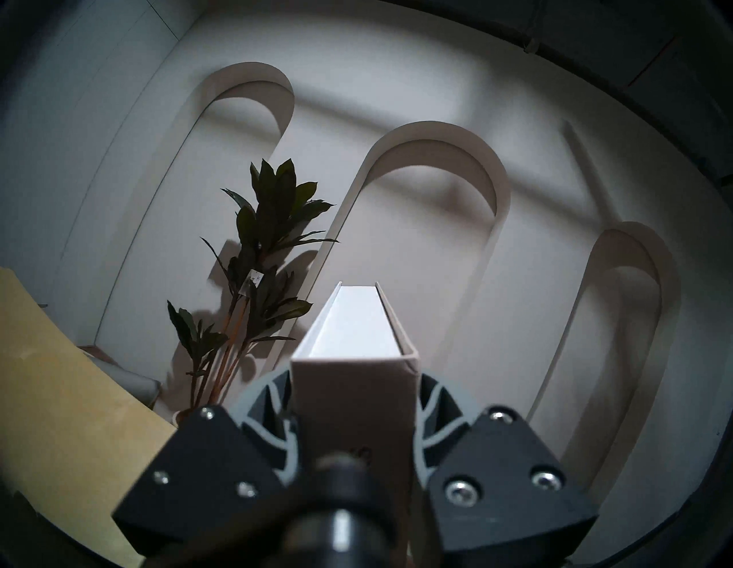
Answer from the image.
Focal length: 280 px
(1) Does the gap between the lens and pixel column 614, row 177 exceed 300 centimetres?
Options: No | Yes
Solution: No
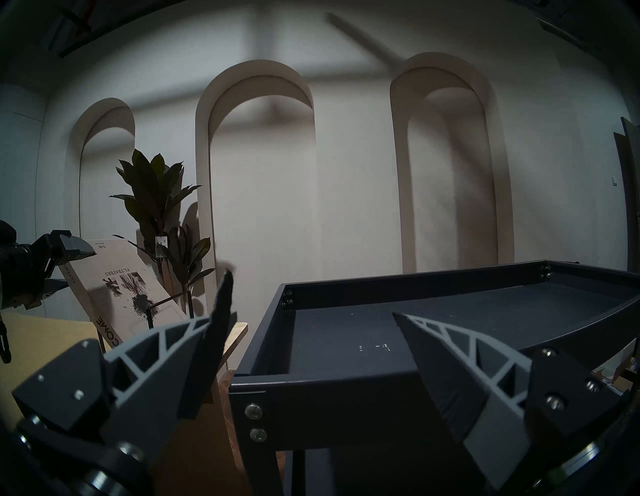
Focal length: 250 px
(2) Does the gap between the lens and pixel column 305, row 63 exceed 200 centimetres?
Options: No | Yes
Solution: No
